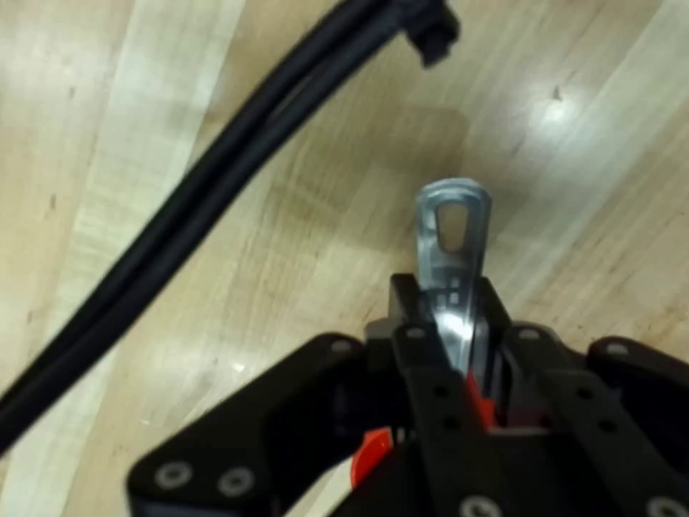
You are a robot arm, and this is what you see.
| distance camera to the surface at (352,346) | 11.9 centimetres. |
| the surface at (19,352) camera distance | 19.8 centimetres. |
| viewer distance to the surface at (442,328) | 15.5 centimetres. |
